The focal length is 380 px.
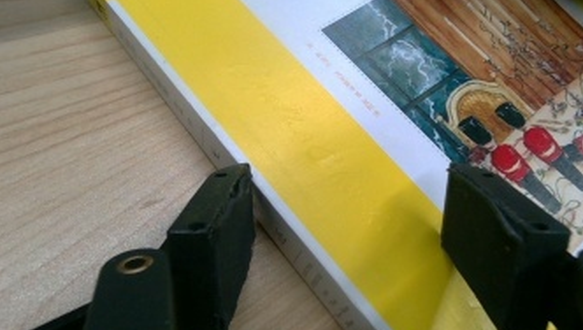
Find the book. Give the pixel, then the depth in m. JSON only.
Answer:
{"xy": [327, 162], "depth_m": 0.097}

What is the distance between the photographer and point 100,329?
53 mm

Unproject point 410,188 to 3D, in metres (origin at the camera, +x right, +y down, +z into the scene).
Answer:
(0.031, 0.006, 0.097)

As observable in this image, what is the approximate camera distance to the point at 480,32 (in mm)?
142

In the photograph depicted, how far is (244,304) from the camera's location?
9.9 cm

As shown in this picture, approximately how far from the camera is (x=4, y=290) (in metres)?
0.091

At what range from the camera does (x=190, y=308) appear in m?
0.068

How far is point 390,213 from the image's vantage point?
0.304ft

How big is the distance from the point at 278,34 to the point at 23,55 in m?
0.084

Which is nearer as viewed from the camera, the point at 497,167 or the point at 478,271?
the point at 478,271

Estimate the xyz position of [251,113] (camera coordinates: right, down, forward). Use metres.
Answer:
(-0.010, -0.014, 0.102)

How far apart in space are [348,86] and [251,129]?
34mm

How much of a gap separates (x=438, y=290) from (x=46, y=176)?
0.107m

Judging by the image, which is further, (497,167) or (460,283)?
(497,167)

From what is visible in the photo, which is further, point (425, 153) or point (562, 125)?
point (562, 125)

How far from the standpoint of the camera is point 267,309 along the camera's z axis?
0.325 feet

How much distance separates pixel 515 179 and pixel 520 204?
0.043 metres

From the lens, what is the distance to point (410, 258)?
0.289 ft
